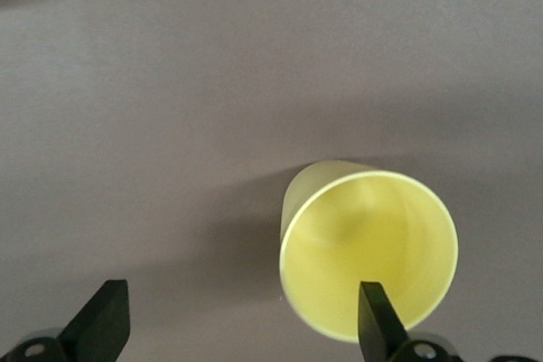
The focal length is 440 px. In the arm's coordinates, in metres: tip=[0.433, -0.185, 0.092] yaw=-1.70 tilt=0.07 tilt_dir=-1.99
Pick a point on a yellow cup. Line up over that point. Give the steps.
Yellow cup: pixel (367, 249)
Where the gripper would land: (241, 232)
Error right in the image ~ 0.071 m
Error up in the image ~ -0.007 m
Image right, in the arm's axes = (cos(yaw), sin(yaw)) = (cos(-1.70), sin(-1.70)) = (-0.129, -0.992)
Image up, in the arm's axes = (-sin(yaw), cos(yaw)) = (0.992, -0.129)
Move = error right * image right + error up * image up = 0.071 * (-0.129, -0.992) + (-0.007) * (0.992, -0.129) = (-0.016, -0.070) m
Goal = tip + move = (0.433, -0.185) + (-0.016, -0.070) = (0.417, -0.255) m
Length of the move = sqrt((-0.016)**2 + (-0.070)**2) = 0.072 m
Lined up to begin with (within 0.02 m)? 0.072 >= 0.02, so no
